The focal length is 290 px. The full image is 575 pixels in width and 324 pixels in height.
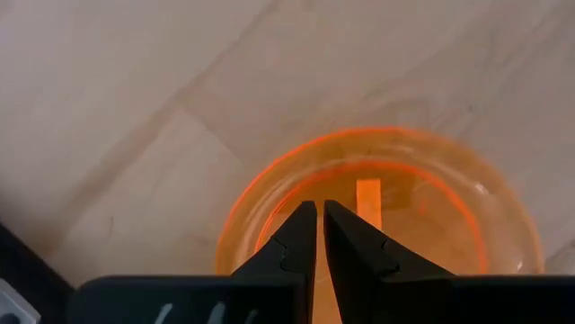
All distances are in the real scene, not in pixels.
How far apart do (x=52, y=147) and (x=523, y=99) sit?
9.53 inches

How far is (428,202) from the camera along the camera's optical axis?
0.152 m

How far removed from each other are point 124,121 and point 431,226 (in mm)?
169

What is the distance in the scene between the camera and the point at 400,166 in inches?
5.89

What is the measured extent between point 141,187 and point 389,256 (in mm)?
134

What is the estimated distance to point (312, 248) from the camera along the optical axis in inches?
2.76

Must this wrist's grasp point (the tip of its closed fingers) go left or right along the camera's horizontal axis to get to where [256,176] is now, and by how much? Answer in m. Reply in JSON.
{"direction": "left", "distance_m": 0.027}

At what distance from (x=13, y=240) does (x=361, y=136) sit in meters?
0.194

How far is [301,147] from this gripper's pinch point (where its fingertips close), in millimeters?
48

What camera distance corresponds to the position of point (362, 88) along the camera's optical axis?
145 mm

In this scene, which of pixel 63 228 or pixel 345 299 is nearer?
pixel 345 299

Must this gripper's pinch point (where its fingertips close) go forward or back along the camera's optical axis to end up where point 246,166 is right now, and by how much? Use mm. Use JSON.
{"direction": "forward", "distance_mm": 41}

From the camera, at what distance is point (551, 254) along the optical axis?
155mm

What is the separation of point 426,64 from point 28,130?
0.674 ft

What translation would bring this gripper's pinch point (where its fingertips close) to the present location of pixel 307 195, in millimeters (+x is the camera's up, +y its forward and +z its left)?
(3, 43, 1)

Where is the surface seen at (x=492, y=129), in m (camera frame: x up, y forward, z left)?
(0.018, 0.147, -0.103)

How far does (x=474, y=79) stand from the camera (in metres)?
0.144

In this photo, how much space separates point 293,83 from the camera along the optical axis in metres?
0.145

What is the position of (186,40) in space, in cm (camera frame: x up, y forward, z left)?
(6.1, 14.3, 5.1)

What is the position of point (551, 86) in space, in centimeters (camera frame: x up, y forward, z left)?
(3.9, 14.4, -13.0)

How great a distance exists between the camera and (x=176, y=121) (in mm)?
148

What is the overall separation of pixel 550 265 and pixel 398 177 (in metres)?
0.097

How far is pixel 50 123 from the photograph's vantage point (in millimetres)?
148

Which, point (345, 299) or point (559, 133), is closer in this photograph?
point (345, 299)

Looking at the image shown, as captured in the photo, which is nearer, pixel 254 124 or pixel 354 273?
pixel 354 273
